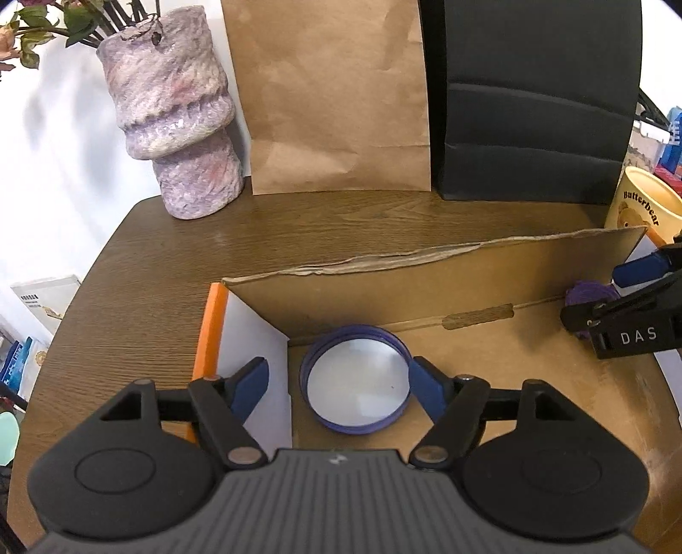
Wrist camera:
**Question:** Which is nearer to us in this shot, pixel 76,304 or the cardboard box located at 427,281?
A) the cardboard box located at 427,281
B) pixel 76,304
**Answer:** A) the cardboard box located at 427,281

**Question:** How far away from the viewer does pixel 557,328 sit?
A) 194 millimetres
B) 116 millimetres
C) 69 millimetres
**Answer:** A) 194 millimetres

**Question:** Let me check the distance from pixel 446,177 to pixel 195,206.
A) 395 millimetres
B) 276 millimetres
**Answer:** B) 276 millimetres

**Question:** Out of pixel 608,267 and pixel 76,330, which one is the farther away?
A) pixel 608,267
B) pixel 76,330
**Answer:** B) pixel 76,330

